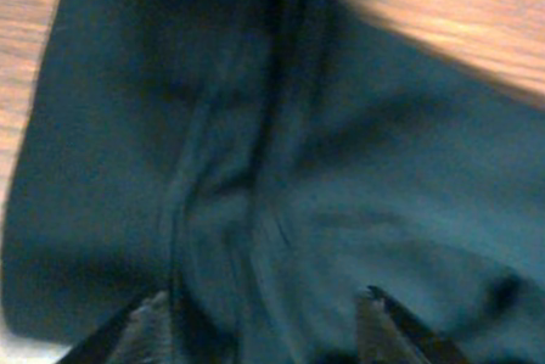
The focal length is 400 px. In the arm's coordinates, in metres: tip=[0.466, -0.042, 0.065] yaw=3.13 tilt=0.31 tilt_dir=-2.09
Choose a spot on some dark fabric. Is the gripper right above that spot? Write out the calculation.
Dark fabric: at (273, 164)
Where the gripper would land: (234, 215)
Gap right in the image ≈ 0.016 m
Gap up in the image ≈ 0.022 m
Image right, in the arm's axes = (cos(yaw), sin(yaw)) = (cos(3.13), sin(3.13)) = (-1.000, 0.012)
Image up, in the arm's axes = (-sin(yaw), cos(yaw)) = (-0.012, -1.000)
Move = gap right × image right + gap up × image up = 0.016 × (-1.000, 0.012) + 0.022 × (-0.012, -1.000) = (-0.016, -0.022) m
Goal = tip + move = (0.466, -0.042) + (-0.016, -0.022) = (0.450, -0.064) m
Distance to move = √((-0.016)² + (-0.022)²) = 0.027 m
Lined up (within 0.02 m)? 0.027 ≥ 0.02, so no
